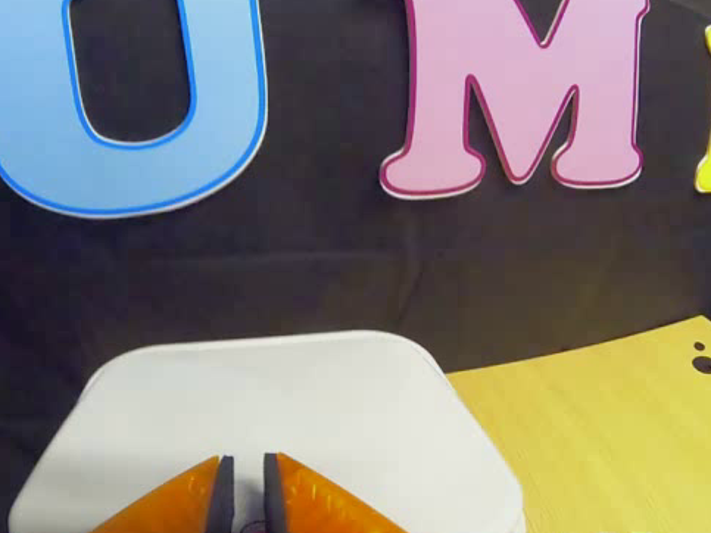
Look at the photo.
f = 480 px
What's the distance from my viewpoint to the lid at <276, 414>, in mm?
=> Roughly 207mm from the viewpoint.
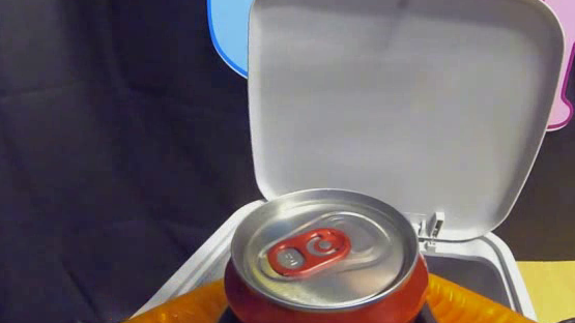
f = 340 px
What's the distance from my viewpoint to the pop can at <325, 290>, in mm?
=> Roughly 89mm from the viewpoint.
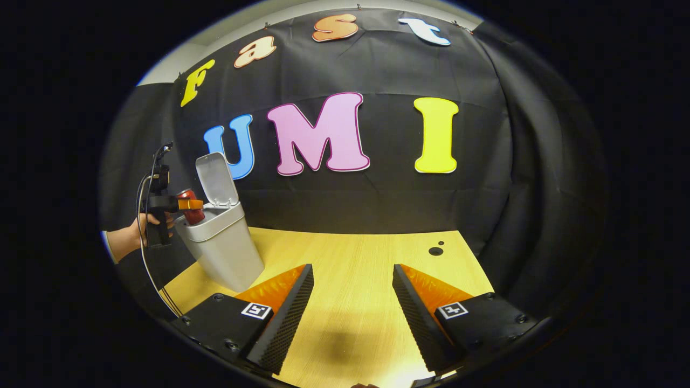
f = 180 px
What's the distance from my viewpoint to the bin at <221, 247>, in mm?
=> Roughly 387mm from the viewpoint.
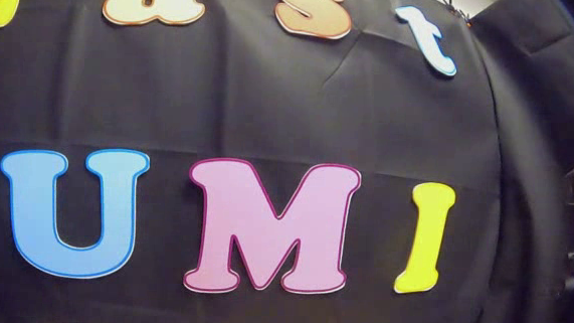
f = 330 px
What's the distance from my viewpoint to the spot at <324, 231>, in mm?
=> Roughly 679mm from the viewpoint.
